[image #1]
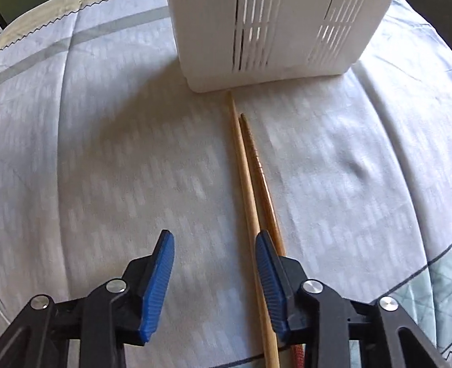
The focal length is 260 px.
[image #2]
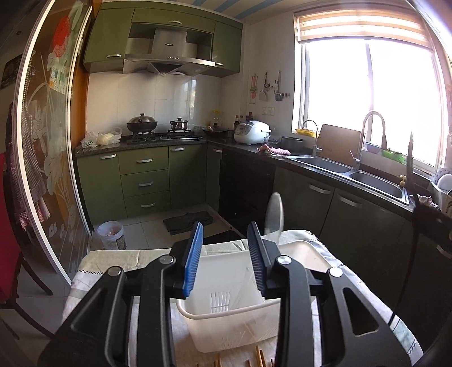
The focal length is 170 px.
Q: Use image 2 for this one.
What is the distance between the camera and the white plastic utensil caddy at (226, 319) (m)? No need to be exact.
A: 0.10
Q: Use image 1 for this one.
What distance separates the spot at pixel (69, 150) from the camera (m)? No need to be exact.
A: 0.16
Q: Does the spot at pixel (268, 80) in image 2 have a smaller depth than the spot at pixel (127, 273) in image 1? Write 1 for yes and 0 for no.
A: 0
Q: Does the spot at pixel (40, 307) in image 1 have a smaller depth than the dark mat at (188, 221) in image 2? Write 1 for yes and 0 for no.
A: 1
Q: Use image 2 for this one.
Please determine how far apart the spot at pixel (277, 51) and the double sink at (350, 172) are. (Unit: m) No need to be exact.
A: 1.43
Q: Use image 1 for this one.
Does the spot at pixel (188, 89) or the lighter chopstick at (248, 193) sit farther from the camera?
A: spot at pixel (188, 89)
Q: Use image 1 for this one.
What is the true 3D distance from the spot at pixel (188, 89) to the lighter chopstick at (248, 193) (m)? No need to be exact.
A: 0.08
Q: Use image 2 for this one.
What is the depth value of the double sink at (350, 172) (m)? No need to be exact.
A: 0.84
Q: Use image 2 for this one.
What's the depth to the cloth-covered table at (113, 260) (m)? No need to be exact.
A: 0.30
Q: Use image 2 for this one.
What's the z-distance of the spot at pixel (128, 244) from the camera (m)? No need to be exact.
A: 1.27
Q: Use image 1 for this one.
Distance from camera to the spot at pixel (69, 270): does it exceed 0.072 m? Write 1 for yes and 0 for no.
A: 1
